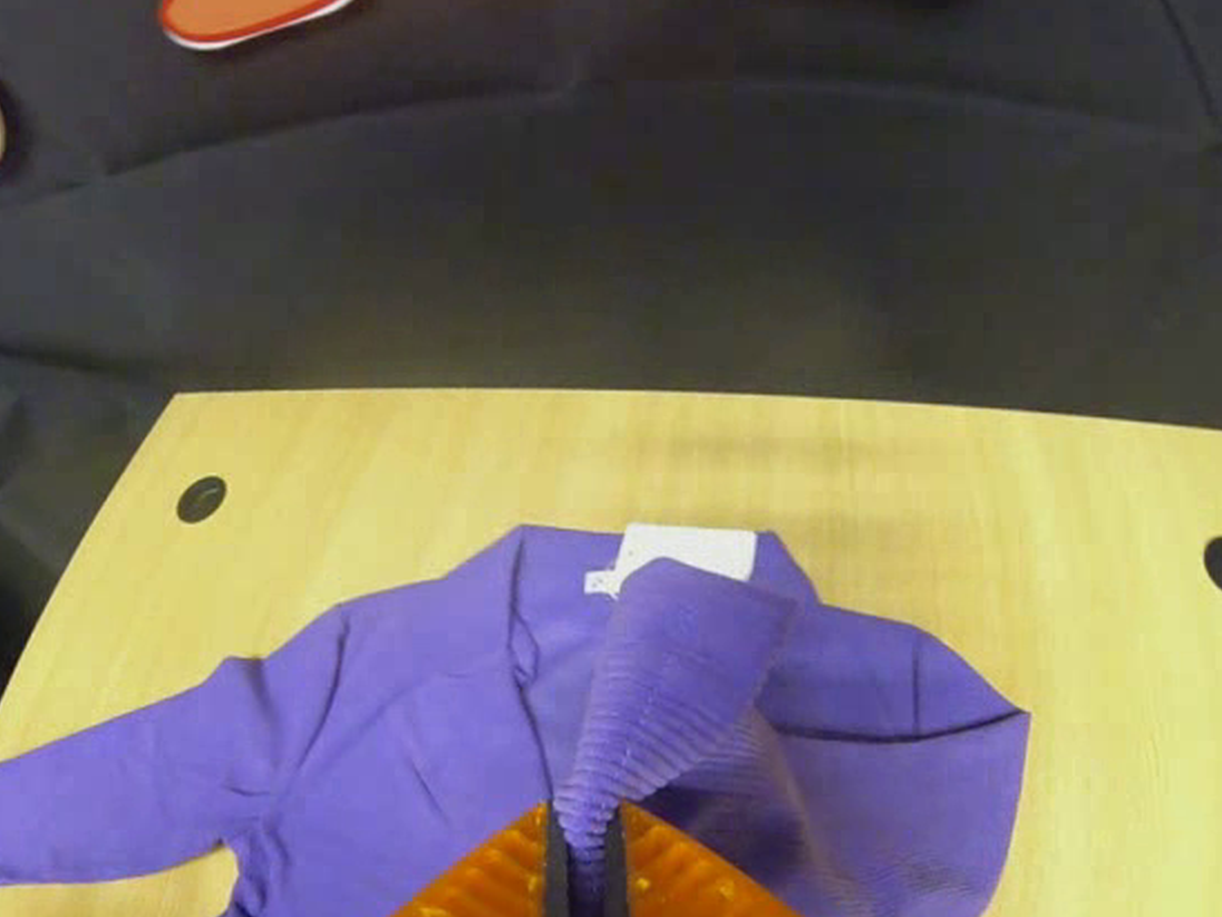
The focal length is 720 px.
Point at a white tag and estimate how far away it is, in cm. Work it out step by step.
Position in the image: (728, 554)
Endpoints: (613, 560), (757, 543)
Apparent span = √((757 - 613)² + (560 - 543)²) = 145 px
Physical span ≈ 9.5 cm
Distance = focal length × physical span / apparent span = 720 × 9.5 / 145 = 47.2 cm
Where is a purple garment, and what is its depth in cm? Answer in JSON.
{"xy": [480, 695], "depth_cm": 42.4}
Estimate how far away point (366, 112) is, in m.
0.316
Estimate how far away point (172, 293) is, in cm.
50.3
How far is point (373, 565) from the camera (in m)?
0.520
